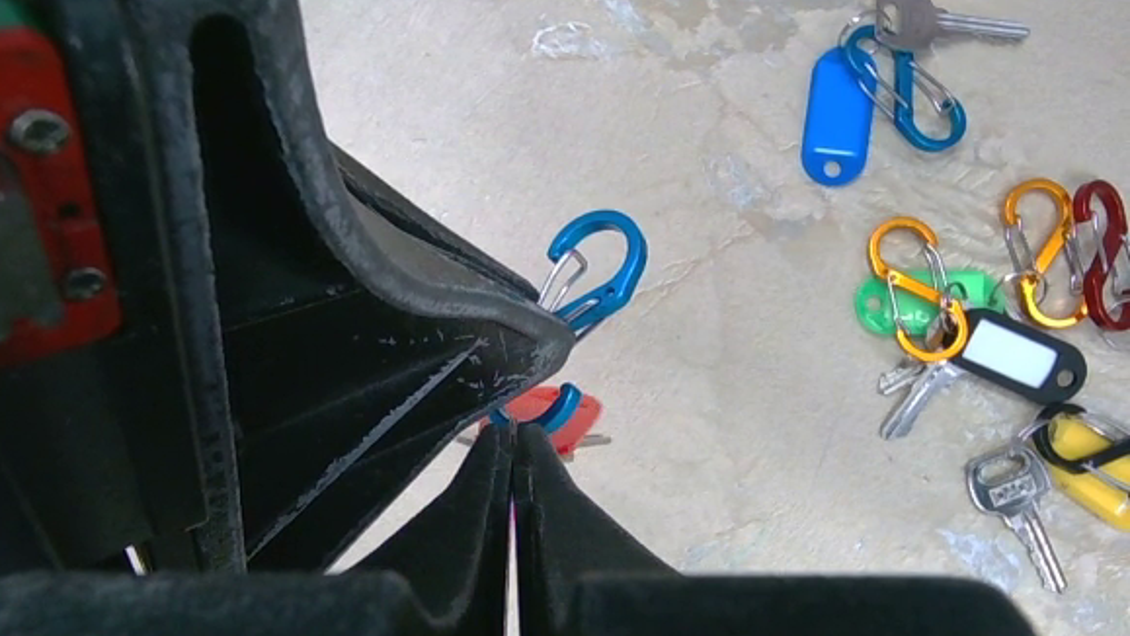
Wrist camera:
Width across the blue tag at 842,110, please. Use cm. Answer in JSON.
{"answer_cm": 2.3}

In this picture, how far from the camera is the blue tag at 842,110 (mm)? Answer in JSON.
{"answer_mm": 264}

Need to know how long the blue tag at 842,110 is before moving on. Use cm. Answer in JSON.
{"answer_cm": 4.1}

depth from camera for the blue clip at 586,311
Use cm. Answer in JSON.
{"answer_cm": 16.9}

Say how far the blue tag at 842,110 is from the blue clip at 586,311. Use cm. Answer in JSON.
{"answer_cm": 15.6}

